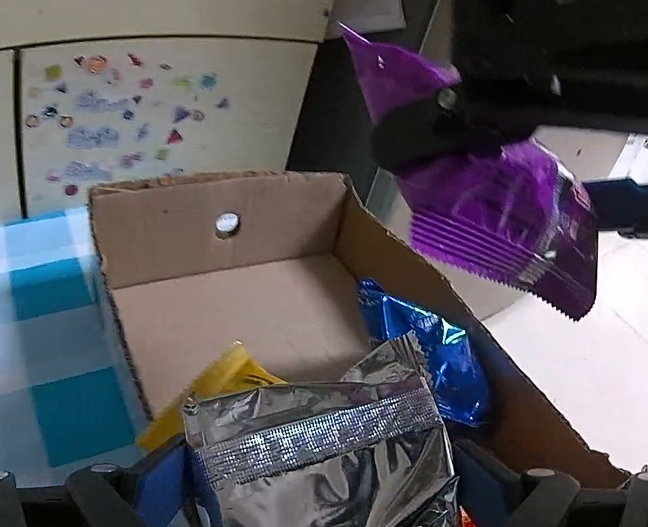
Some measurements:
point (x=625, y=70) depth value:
66mm.
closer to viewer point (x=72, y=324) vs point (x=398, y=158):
Point (x=398, y=158).
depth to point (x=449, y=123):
112mm.
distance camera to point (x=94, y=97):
345mm.
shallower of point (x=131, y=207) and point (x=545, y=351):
Point (x=131, y=207).
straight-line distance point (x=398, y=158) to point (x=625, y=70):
68mm.
